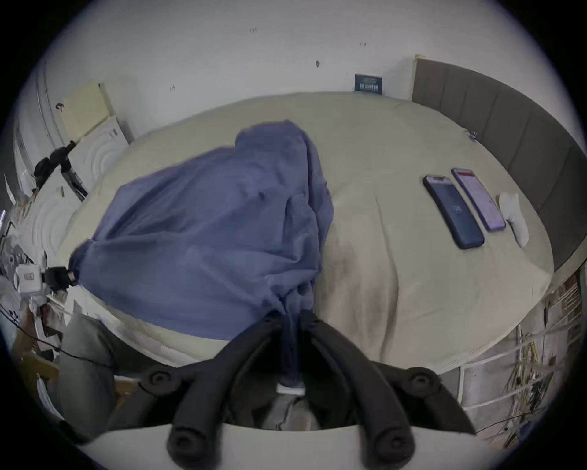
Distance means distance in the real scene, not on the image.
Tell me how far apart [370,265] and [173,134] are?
939 millimetres

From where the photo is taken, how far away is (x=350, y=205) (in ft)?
0.743

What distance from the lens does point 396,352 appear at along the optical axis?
12.3 cm

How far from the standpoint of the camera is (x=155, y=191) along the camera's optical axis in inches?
11.08

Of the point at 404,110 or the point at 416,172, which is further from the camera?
the point at 404,110

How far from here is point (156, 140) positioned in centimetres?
63.5

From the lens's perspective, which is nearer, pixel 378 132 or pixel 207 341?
pixel 207 341

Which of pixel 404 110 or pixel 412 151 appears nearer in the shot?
pixel 412 151

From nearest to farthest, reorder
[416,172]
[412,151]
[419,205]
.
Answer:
[419,205], [416,172], [412,151]

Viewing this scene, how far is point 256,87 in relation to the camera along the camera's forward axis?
0.796 metres

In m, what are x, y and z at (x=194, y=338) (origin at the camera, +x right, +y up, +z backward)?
(-0.108, -0.112, -0.148)

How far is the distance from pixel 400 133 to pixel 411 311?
1.414ft

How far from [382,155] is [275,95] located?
876mm

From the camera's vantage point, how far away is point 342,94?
699 millimetres

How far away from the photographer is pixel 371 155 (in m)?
0.290

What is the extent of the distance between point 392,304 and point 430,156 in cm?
34.8

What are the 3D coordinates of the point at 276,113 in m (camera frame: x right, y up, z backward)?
(-0.060, 0.419, -0.501)

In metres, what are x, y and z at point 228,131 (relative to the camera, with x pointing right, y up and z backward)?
(-0.197, 0.317, -0.445)

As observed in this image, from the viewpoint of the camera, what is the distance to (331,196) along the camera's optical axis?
0.239 m

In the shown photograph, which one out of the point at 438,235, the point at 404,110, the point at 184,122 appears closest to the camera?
the point at 438,235

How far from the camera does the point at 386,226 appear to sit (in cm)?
20.3

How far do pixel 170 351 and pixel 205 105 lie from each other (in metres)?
1.319

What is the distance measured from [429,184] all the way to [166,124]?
160.5 centimetres
